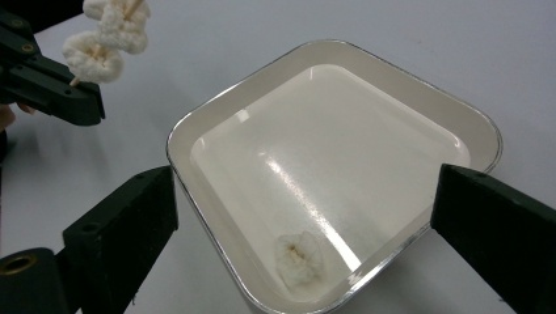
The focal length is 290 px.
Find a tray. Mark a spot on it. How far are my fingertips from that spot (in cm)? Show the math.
Where the fingertips would meet: pixel (300, 173), depth ≈ 11.2 cm
Tray: pixel (307, 155), depth ≈ 17.7 cm
Ahead = object depth − fingertip depth = 17.7 − 11.2 = 6.5 cm
Right of the fingertips ≈ 1.0 cm
Down from the fingertips ≈ -0.8 cm
Straight-line distance = √(ahead² + right² + down²) = √(6.5² + 1.0² + (-0.8)²) = 6.6 cm
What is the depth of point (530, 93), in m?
0.172
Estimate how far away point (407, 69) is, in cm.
20.6
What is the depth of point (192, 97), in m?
0.238
